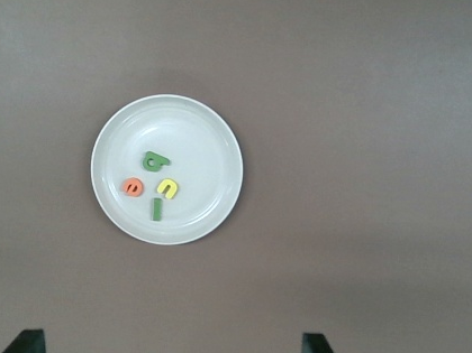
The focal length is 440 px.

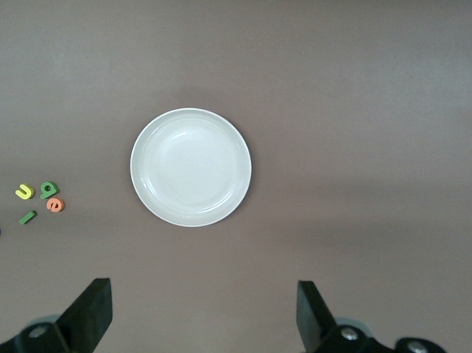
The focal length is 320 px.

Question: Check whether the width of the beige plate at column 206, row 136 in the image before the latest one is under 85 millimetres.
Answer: nope

